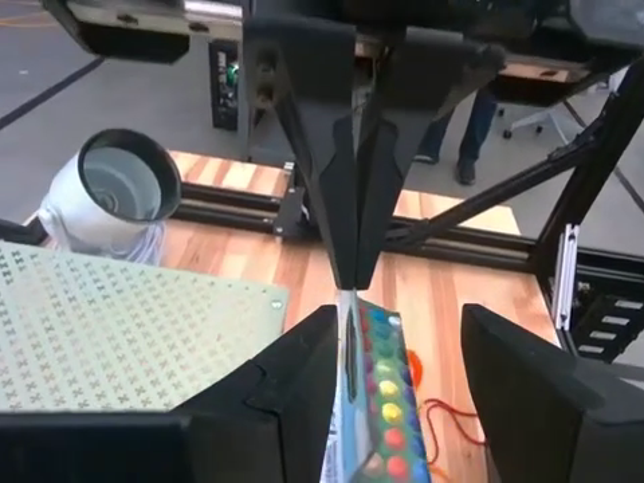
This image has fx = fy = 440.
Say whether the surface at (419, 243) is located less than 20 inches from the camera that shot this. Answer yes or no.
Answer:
No
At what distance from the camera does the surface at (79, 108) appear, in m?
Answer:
2.612 meters
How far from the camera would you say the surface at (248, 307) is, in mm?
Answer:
392 millimeters
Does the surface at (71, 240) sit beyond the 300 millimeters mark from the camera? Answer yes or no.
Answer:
Yes
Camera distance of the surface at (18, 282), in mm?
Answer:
392 millimeters
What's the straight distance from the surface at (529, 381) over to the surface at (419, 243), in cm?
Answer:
61.2 centimeters
